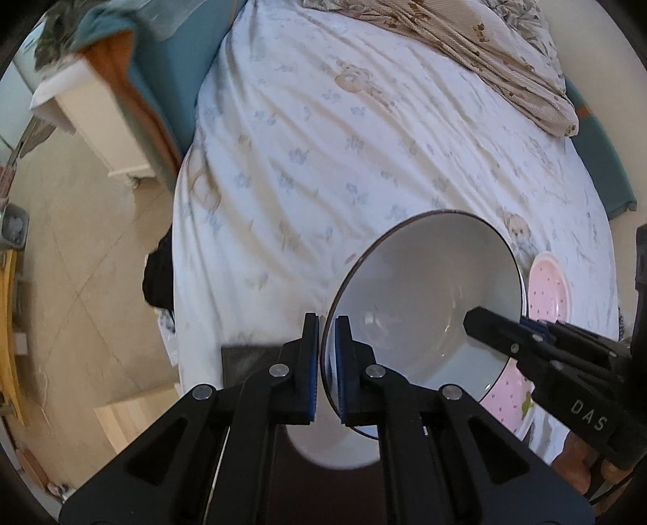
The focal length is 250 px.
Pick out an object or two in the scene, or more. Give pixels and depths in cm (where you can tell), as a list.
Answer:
- white cabinet [92, 117]
- bed sheet [344, 160]: 30.0 cm
- dark mat [242, 359]: 22.2 cm
- tiled floor [72, 262]
- white bowl [424, 322]: 14.0 cm
- beige blanket [486, 52]

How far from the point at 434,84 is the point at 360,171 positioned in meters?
0.36

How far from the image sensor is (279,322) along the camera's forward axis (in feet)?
0.79

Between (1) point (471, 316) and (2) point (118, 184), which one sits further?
(2) point (118, 184)

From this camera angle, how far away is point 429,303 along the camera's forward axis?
139mm

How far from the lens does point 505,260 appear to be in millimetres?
114

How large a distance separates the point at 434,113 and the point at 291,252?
373mm

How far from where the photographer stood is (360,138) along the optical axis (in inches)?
12.23

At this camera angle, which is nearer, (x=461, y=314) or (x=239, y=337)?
(x=461, y=314)

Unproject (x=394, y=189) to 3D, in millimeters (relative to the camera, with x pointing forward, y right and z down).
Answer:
(310, 91, -92)

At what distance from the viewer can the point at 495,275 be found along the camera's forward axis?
0.12 meters

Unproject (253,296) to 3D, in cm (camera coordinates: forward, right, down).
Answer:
(24.0, -7.2, 3.7)

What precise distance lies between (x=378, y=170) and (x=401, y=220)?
0.243 ft

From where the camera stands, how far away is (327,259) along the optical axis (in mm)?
267

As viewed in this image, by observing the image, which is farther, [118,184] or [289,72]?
[118,184]

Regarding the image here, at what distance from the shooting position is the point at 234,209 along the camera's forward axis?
250mm

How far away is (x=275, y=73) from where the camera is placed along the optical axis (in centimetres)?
30.6

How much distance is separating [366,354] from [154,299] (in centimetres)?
46.8
